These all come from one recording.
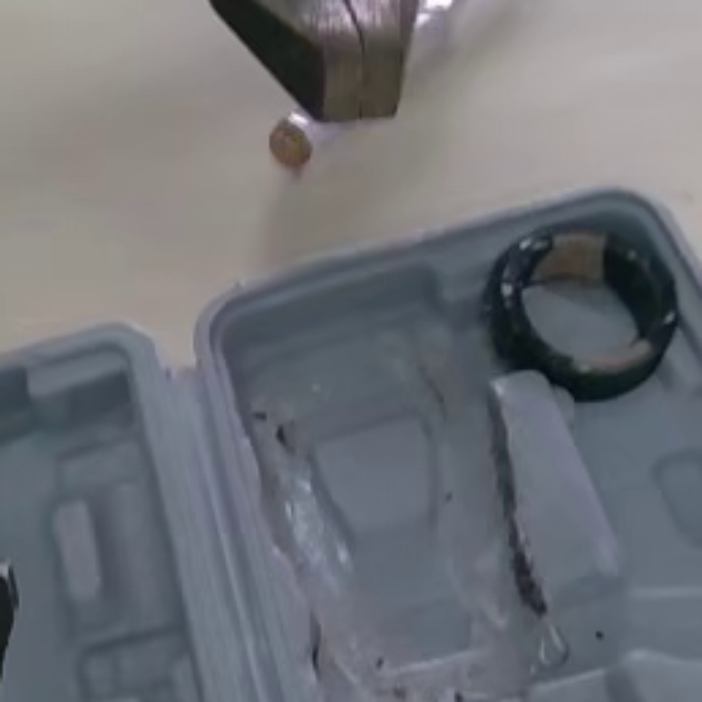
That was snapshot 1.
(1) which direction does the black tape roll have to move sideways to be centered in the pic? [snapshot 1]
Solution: Left
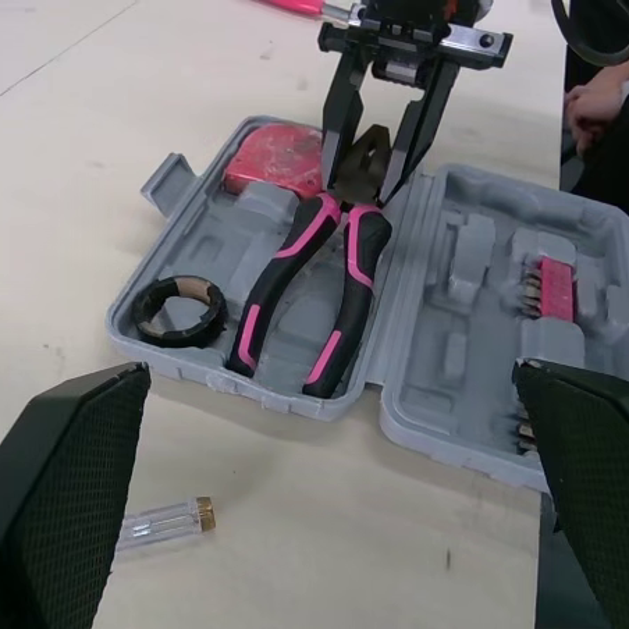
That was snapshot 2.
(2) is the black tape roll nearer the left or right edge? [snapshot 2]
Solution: Left
